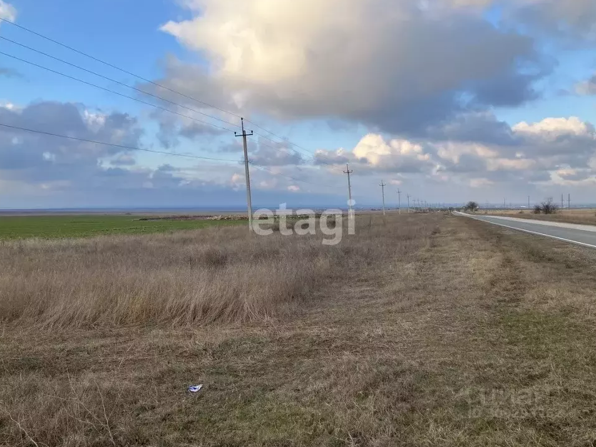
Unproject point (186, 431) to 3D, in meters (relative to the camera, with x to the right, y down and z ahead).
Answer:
(-0.94, 1.75, 3.24)

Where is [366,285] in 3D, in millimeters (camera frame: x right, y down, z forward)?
(1831, 1668, 10186)

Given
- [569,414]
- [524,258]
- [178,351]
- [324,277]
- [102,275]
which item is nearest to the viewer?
[569,414]

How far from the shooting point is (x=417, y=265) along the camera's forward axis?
13195 millimetres

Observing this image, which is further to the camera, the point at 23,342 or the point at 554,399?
the point at 23,342

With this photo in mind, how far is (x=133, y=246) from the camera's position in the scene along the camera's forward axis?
2135 centimetres

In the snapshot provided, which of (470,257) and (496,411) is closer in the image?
(496,411)

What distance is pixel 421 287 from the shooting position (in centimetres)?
944

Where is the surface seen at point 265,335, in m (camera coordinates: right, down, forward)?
(-0.51, 1.77, 6.03)

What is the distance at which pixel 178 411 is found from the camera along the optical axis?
3.58 m

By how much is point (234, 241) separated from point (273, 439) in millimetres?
20800

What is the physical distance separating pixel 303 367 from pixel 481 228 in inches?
1374

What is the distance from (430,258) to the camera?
49.5 ft

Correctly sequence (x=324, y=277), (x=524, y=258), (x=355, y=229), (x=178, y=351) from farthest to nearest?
(x=355, y=229) > (x=524, y=258) > (x=324, y=277) > (x=178, y=351)

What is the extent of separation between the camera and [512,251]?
15.6 m

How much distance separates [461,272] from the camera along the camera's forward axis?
1136cm

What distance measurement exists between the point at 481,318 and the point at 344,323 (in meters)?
2.32

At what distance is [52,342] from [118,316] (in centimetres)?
124

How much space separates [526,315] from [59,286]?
29.4 ft

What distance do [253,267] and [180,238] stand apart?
67.0 ft

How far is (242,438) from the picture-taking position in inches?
121

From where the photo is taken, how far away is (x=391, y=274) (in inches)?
462
